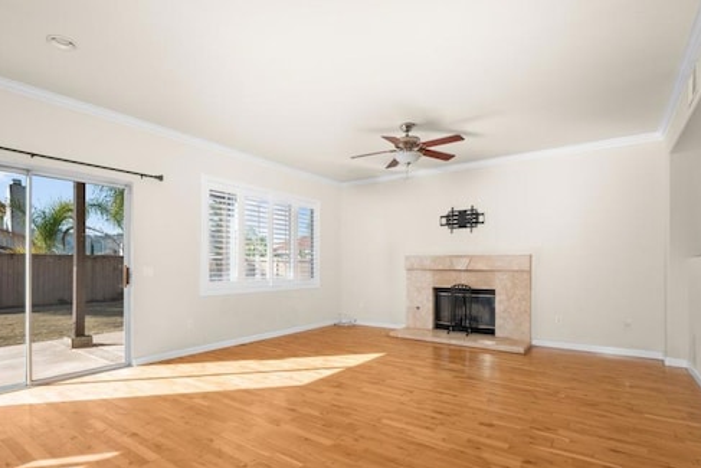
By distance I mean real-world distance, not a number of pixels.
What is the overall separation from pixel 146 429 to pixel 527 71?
14.3 feet

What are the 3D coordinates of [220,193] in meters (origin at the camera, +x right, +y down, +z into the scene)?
(-1.94, -0.58, 5.74)

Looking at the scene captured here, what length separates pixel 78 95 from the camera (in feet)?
13.0

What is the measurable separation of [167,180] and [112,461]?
3.57 meters

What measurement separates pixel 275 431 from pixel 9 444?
5.97ft

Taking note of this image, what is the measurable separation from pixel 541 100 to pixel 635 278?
2937mm

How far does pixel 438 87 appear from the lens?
4014mm

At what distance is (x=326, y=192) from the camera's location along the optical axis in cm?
791

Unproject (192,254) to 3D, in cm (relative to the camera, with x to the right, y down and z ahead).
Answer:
(-219, 29, 523)

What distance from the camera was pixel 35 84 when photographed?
367cm

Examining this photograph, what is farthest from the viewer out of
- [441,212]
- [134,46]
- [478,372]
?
[441,212]

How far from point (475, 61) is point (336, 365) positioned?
3.49 meters

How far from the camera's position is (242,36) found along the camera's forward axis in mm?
3074

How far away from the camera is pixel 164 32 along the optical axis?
297 cm

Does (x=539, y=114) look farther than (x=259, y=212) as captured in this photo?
No

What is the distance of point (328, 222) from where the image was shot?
7.94 m

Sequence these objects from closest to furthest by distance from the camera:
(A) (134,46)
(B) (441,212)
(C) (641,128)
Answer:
(A) (134,46), (C) (641,128), (B) (441,212)

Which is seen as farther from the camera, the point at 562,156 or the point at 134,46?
the point at 562,156

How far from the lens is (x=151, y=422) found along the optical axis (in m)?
2.85

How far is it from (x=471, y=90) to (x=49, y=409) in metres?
4.85

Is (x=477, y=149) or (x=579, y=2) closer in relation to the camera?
(x=579, y=2)

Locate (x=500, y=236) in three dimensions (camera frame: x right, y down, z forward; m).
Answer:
(2.37, 0.07, 6.50)

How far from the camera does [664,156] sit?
213 inches
